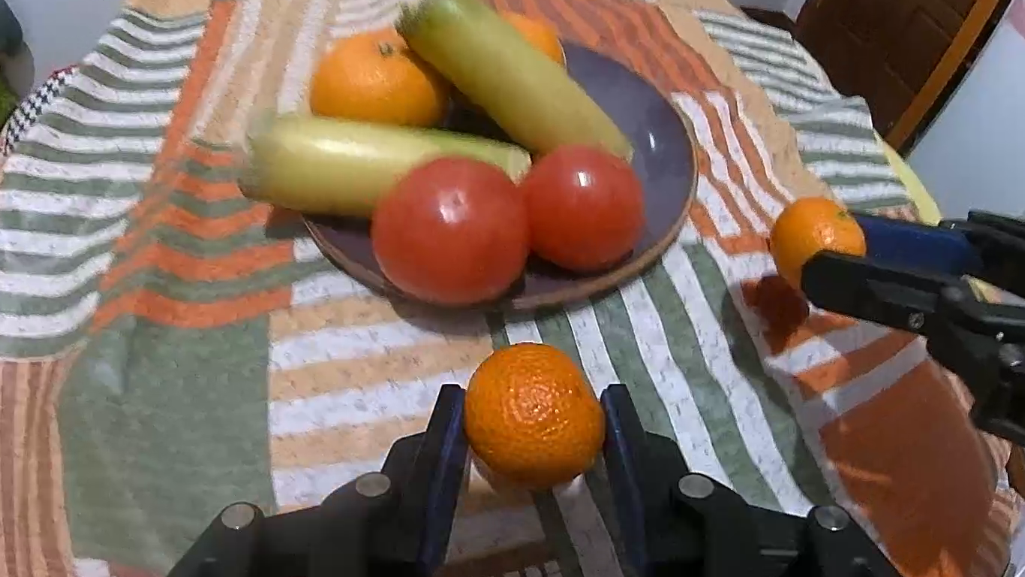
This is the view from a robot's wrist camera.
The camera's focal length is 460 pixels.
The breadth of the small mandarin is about 32 mm.
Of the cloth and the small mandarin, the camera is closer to the small mandarin.
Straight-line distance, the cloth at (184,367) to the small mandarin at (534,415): 140 mm.
